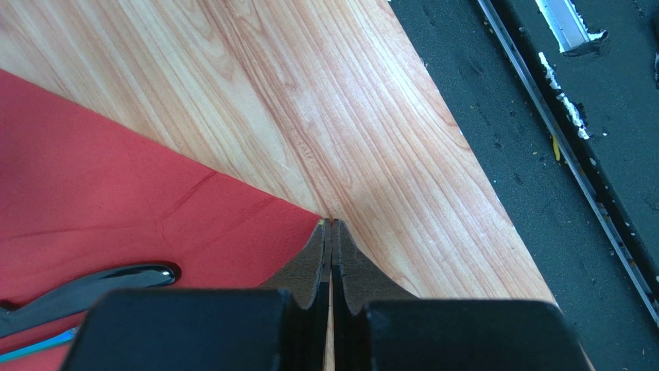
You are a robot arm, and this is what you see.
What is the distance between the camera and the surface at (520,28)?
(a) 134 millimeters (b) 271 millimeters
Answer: a
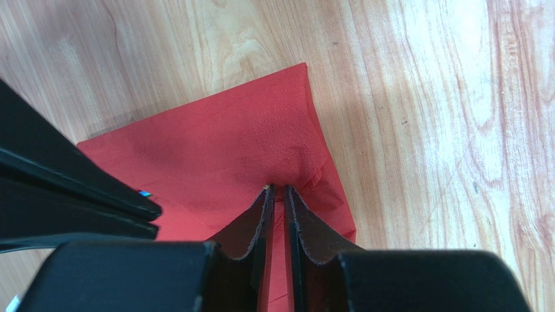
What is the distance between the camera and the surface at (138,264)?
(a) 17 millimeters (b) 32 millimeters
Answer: b
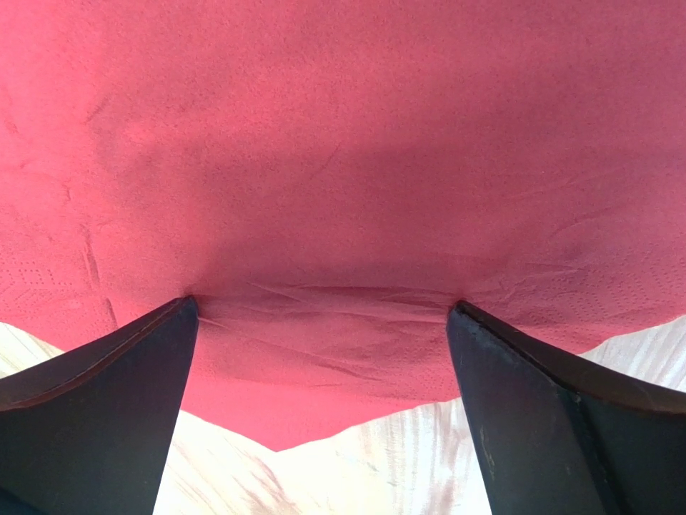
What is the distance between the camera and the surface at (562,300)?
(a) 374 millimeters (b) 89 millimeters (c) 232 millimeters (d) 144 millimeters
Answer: d
